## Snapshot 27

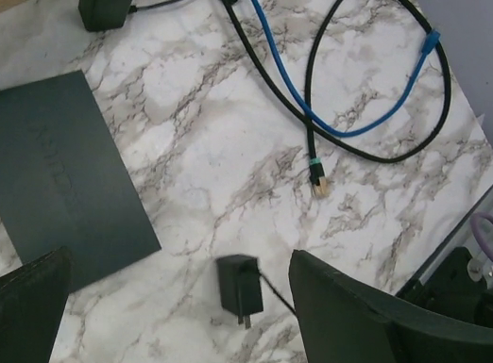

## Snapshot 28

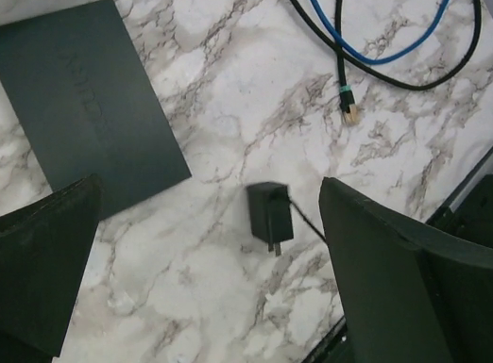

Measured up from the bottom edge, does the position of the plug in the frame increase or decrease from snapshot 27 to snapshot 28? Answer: Increase.
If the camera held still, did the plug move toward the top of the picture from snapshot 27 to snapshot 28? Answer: Yes.
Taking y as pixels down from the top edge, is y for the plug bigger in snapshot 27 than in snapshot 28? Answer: Yes.
